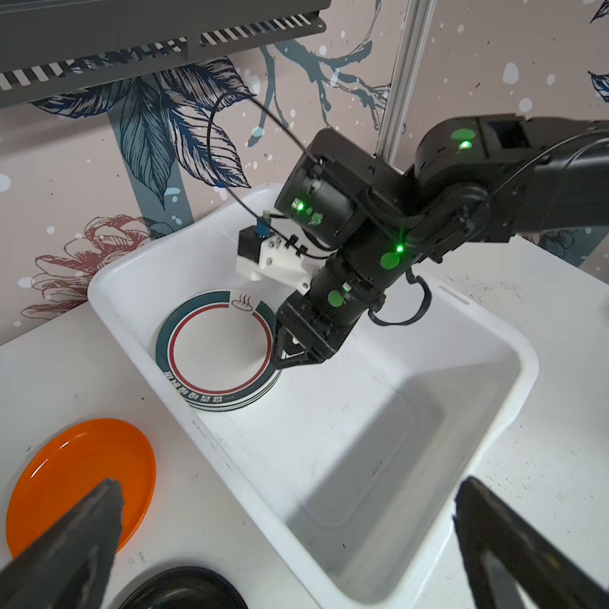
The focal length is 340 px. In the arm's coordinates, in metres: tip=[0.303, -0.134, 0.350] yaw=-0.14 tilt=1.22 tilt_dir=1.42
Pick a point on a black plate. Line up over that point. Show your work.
Black plate: pixel (183, 586)
Going straight down, the gripper lands at: (279, 599)
Gap right in the picture ≈ -0.093 m
Gap up in the picture ≈ 0.009 m
Picture right, in the arm's axes = (cos(yaw), sin(yaw)) = (cos(-0.14), sin(-0.14)) = (0.990, -0.140)
Picture up, in the arm's axes = (-sin(yaw), cos(yaw)) = (0.140, 0.990)
Move = gap right · picture right + gap up · picture up = -0.093 · (0.990, -0.140) + 0.009 · (0.140, 0.990) = (-0.091, 0.022) m
Target = tip + move = (0.303, -0.134) + (-0.091, 0.022) = (0.212, -0.112) m
Distance to move = √((-0.091)² + 0.022²) = 0.094 m
Lined up before moving (within 0.02 m)? 0.094 ≥ 0.02, so no
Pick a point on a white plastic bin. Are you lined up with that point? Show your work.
White plastic bin: pixel (342, 462)
Going straight down, the gripper lands at: (279, 599)
Gap right in the picture ≈ 0.077 m
Gap up in the picture ≈ 0.121 m
Picture right, in the arm's axes = (cos(yaw), sin(yaw)) = (cos(-0.14), sin(-0.14)) = (0.990, -0.140)
Picture up, in the arm's axes = (-sin(yaw), cos(yaw)) = (0.140, 0.990)
Move = gap right · picture right + gap up · picture up = 0.077 · (0.990, -0.140) + 0.121 · (0.140, 0.990) = (0.093, 0.109) m
Target = tip + move = (0.303, -0.134) + (0.093, 0.109) = (0.396, -0.025) m
Distance to move = √(0.093² + 0.109²) = 0.143 m
Lined up (within 0.02 m)? 0.143 ≥ 0.02, so no
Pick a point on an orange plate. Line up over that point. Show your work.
Orange plate: pixel (102, 449)
Going straight down, the gripper lands at: (279, 599)
Gap right in the picture ≈ -0.215 m
Gap up in the picture ≈ 0.132 m
Picture right, in the arm's axes = (cos(yaw), sin(yaw)) = (cos(-0.14), sin(-0.14)) = (0.990, -0.140)
Picture up, in the arm's axes = (-sin(yaw), cos(yaw)) = (0.140, 0.990)
Move = gap right · picture right + gap up · picture up = -0.215 · (0.990, -0.140) + 0.132 · (0.140, 0.990) = (-0.194, 0.161) m
Target = tip + move = (0.303, -0.134) + (-0.194, 0.161) = (0.109, 0.027) m
Distance to move = √((-0.194)² + 0.161²) = 0.252 m
Lined up before moving (within 0.02 m)? 0.252 ≥ 0.02, so no
